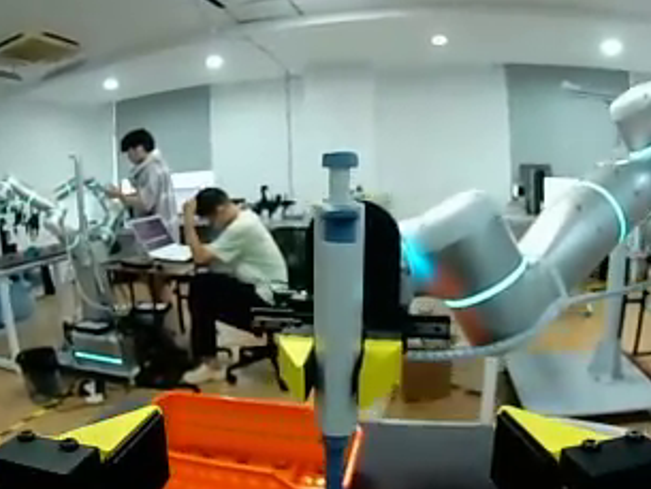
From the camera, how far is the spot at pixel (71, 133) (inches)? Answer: I'd estimate 211 inches.
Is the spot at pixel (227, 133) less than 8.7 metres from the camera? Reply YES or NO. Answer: YES
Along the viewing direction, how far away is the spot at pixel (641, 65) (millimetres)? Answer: Looks like 4070 millimetres.
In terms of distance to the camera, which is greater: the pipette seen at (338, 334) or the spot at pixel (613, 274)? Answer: I'd go with the spot at pixel (613, 274).
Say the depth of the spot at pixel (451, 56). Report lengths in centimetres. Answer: 461 centimetres or so.
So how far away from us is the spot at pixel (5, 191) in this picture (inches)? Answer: Roughly 91 inches from the viewpoint.
